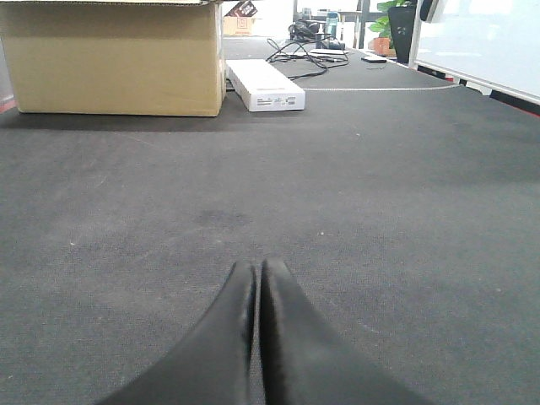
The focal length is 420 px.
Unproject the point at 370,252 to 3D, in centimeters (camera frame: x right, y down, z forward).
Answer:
(11.8, 7.4, 45.5)

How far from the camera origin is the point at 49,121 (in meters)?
0.917

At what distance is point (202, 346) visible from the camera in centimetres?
7.5

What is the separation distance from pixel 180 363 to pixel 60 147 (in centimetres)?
78.7

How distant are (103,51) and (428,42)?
1.270m

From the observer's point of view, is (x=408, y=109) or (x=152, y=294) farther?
(x=408, y=109)

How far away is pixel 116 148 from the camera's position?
2.493ft

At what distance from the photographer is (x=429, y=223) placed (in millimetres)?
520

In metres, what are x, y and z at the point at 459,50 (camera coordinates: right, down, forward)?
(0.667, -0.454, 1.425)

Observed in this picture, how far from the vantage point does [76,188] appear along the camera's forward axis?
1.962 feet

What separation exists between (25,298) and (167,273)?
0.126m

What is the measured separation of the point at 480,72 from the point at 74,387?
138.5 cm

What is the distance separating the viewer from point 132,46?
901mm

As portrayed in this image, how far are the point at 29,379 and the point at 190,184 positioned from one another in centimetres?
35.2

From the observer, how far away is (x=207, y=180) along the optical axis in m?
0.635

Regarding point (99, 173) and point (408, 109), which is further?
point (408, 109)

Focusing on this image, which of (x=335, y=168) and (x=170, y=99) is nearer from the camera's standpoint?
(x=335, y=168)

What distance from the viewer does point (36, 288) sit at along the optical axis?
1.287 ft

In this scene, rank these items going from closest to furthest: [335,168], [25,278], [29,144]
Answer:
[25,278]
[335,168]
[29,144]

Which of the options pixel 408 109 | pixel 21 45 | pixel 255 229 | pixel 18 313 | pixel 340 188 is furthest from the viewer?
pixel 408 109

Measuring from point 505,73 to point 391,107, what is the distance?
1.231ft

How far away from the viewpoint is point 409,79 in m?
1.465

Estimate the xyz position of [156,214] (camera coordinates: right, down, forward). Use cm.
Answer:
(-13.3, 3.9, 52.9)
